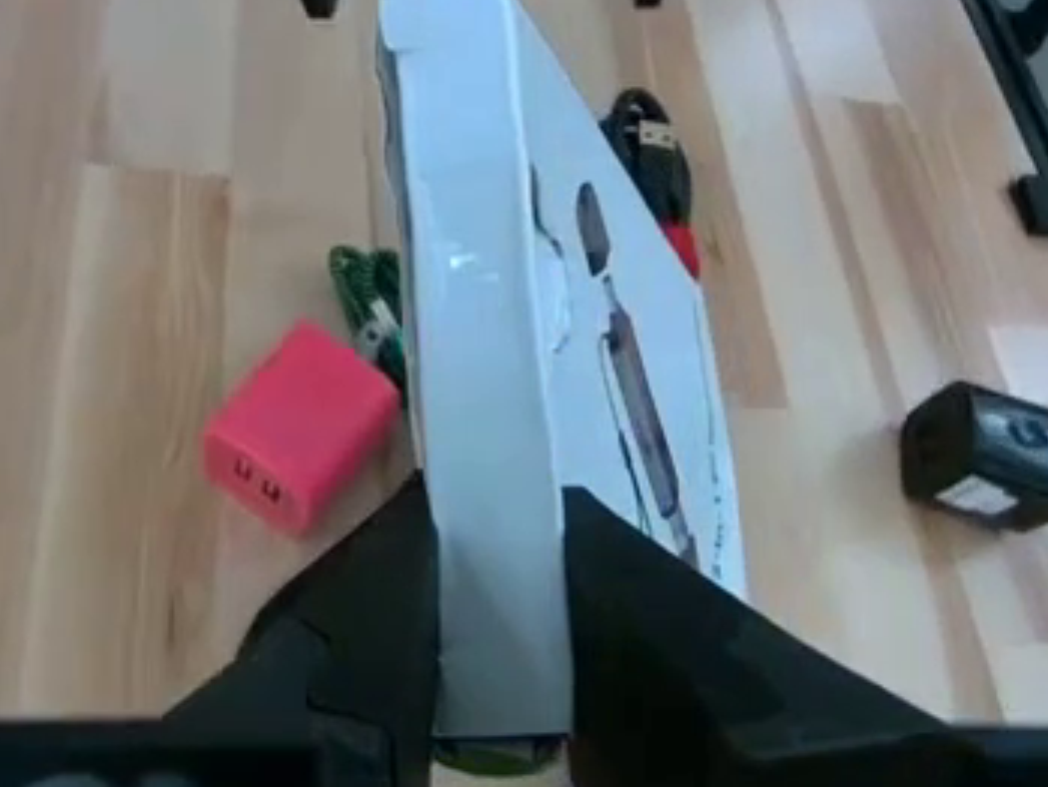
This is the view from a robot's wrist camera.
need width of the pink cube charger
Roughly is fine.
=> approx. 2 inches
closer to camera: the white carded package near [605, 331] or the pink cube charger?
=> the white carded package
